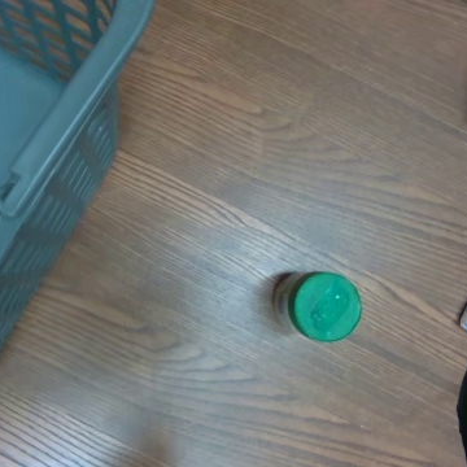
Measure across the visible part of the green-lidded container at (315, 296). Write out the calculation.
Real size ≈ 6.3 cm
Edges: (317, 273), (317, 340)
Size in pixels = 340 − 273 = 67 px
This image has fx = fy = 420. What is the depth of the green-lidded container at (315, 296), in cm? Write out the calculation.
Distance = focal length × real size / size in pixels = 420 × 6.3 / 67 = 39.5 cm
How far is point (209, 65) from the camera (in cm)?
49.8
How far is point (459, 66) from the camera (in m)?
0.526
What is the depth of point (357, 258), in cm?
48.9
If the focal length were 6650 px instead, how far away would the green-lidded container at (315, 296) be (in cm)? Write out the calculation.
Distance = focal length × real size / size in pixels = 6650 × 6.3 / 67 = 625.3 cm
